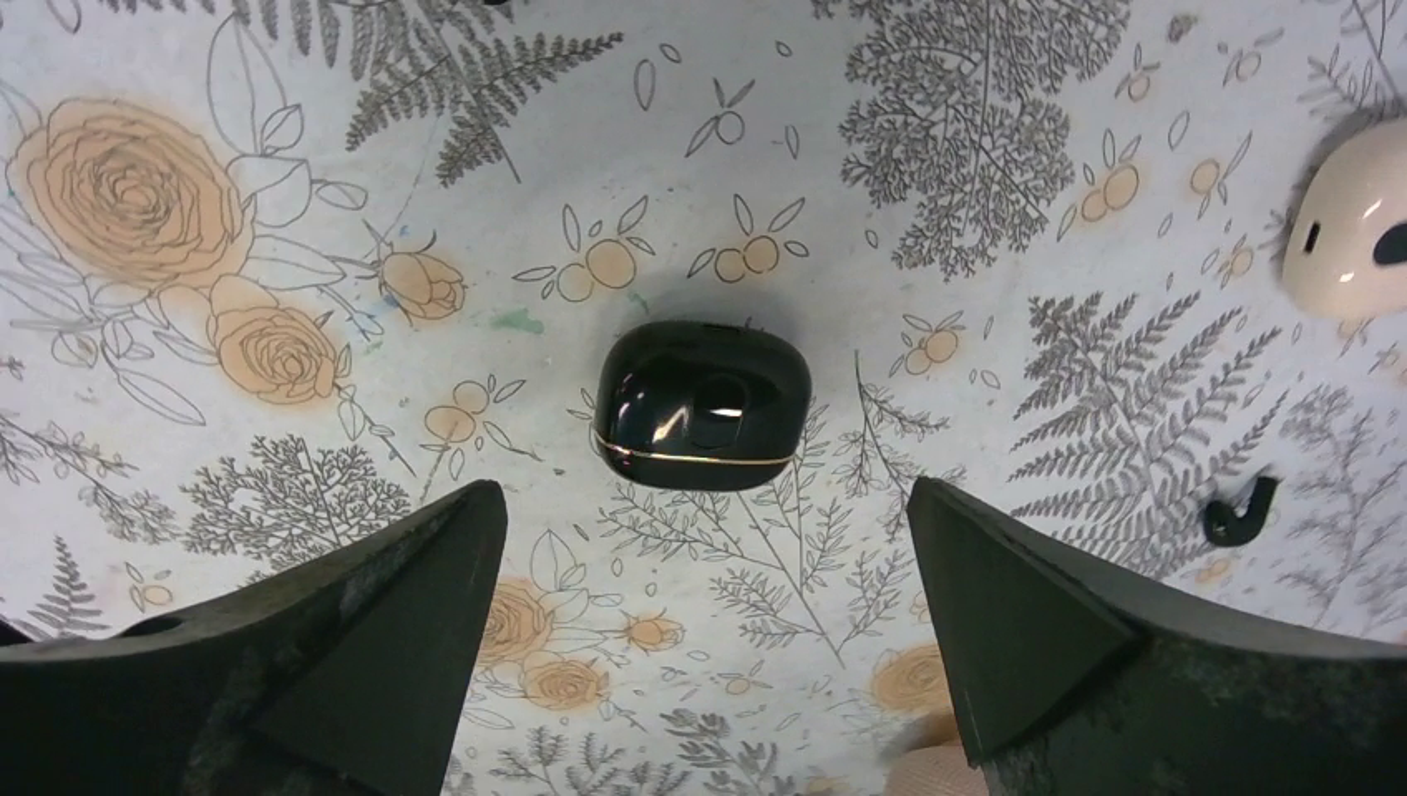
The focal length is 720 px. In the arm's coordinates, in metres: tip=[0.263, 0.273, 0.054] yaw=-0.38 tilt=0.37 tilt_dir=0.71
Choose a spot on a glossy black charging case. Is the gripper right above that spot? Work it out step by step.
Glossy black charging case: pixel (705, 382)
Spot straight below the gripper: (687, 425)
Offset right in the picture ≈ 0.005 m
Offset up in the picture ≈ 0.009 m
Picture right, in the arm's axes = (cos(yaw), sin(yaw)) = (cos(-0.38), sin(-0.38)) = (0.929, -0.371)
Picture up, in the arm's axes = (-sin(yaw), cos(yaw)) = (0.371, 0.929)
Move = offset right × picture right + offset up × picture up = 0.005 × (0.929, -0.371) + 0.009 × (0.371, 0.929) = (0.008, 0.007) m
Target = tip + move = (0.263, 0.273) + (0.008, 0.007) = (0.271, 0.280) m
Length of the move = √(0.008² + 0.007²) = 0.011 m
Lined up (within 0.02 m)? 0.011 < 0.02, so yes
